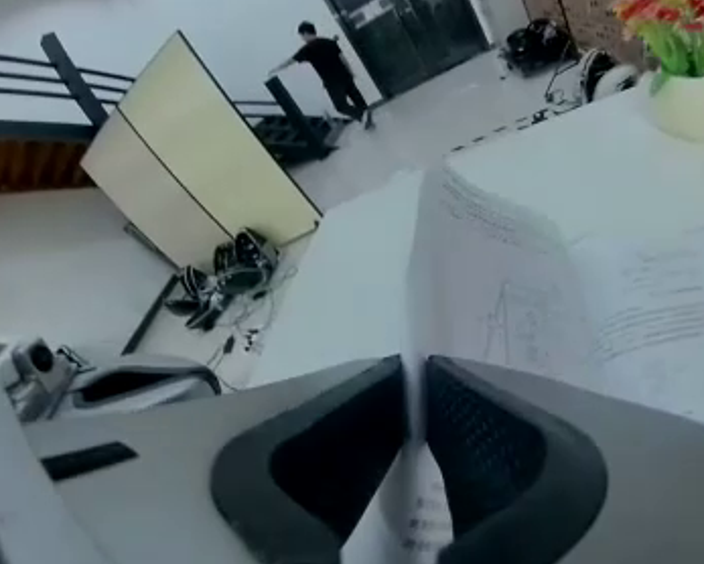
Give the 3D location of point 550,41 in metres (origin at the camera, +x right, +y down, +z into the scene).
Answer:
(1.812, -2.217, 1.879)

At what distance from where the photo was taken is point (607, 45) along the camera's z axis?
4.043 feet

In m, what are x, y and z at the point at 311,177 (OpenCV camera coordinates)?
(-0.573, -1.364, 3.942)

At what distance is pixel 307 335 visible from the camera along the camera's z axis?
43.7cm

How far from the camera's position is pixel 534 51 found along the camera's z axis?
202.3 centimetres

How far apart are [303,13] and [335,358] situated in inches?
208.79

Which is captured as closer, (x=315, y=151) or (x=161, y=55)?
(x=161, y=55)

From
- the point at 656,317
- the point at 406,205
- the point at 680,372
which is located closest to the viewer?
the point at 680,372

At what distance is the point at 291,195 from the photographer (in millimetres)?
2415

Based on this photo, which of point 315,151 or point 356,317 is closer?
point 356,317

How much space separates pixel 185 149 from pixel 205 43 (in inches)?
142.34

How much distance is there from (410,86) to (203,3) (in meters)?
3.790

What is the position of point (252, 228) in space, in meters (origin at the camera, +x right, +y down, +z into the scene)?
(-0.893, -0.453, 2.711)

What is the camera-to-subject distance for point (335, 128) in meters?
4.722

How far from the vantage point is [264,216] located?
2597mm

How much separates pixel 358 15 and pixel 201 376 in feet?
17.541

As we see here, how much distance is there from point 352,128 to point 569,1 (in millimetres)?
3582

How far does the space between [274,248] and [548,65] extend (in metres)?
3.226

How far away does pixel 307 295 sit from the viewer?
50.0 centimetres

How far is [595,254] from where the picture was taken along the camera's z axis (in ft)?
0.754

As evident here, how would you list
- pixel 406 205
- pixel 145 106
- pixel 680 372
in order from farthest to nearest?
pixel 145 106, pixel 406 205, pixel 680 372

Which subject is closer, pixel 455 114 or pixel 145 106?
pixel 145 106

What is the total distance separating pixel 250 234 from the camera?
2555 mm
